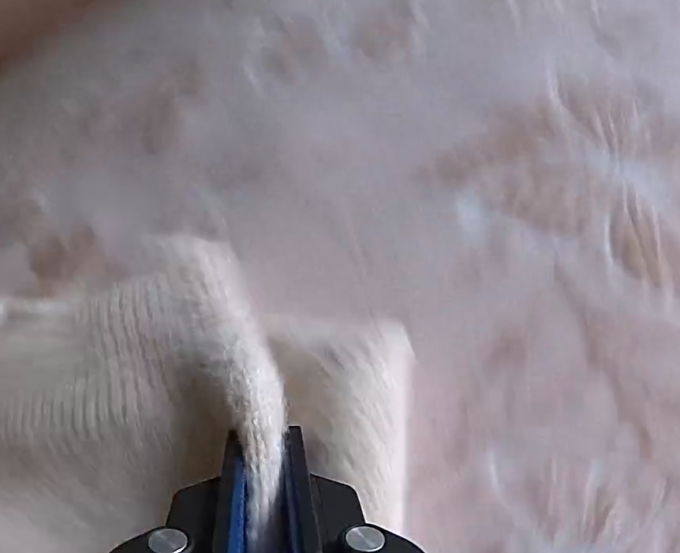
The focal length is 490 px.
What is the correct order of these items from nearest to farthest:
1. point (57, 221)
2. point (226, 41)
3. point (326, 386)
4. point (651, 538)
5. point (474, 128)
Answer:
1. point (651, 538)
2. point (326, 386)
3. point (474, 128)
4. point (57, 221)
5. point (226, 41)

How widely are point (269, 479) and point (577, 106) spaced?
0.191 metres

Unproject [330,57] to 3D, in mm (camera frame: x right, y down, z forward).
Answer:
(-2, -125, 260)

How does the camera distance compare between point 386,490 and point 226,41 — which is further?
point 226,41

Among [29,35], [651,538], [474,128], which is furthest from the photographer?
[29,35]

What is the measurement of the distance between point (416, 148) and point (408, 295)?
72 millimetres

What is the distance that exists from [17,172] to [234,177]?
22.5 cm

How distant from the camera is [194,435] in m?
0.135

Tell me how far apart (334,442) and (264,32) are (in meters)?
0.286

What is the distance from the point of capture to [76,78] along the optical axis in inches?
15.39

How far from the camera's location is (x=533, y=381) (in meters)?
0.127

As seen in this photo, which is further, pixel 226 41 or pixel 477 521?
pixel 226 41

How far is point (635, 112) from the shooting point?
0.587ft

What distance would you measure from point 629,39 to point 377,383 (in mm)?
235

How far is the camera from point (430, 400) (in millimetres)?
133

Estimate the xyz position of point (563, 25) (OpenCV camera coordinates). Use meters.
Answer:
(0.131, -0.143, 0.230)

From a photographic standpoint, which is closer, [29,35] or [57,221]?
[57,221]

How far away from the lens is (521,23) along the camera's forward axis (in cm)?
23.9

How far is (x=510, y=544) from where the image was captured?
0.103 meters

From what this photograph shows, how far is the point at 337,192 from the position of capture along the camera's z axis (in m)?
0.192

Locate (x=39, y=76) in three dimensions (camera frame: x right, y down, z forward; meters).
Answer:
(-0.336, -0.246, 0.458)

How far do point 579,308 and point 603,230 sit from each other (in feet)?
0.110

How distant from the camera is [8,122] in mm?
399
